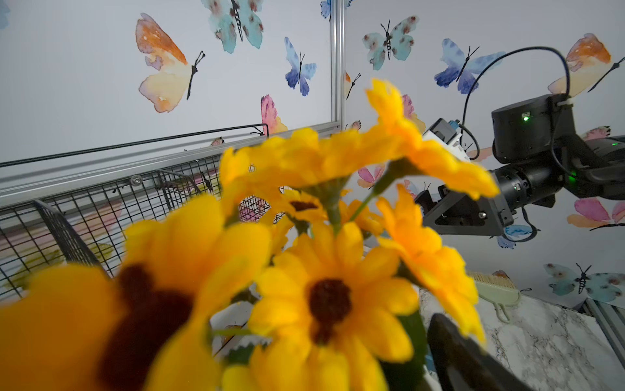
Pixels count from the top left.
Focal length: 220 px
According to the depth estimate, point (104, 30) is 261 millimeters from the camera.
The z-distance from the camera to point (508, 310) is 556 millimeters.
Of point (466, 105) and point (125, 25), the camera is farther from point (466, 105).
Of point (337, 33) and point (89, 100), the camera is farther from point (337, 33).
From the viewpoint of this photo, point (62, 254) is 260 millimeters away.
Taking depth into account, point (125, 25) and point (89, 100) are 101 millimeters apart.
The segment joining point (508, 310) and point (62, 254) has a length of 871 millimeters.
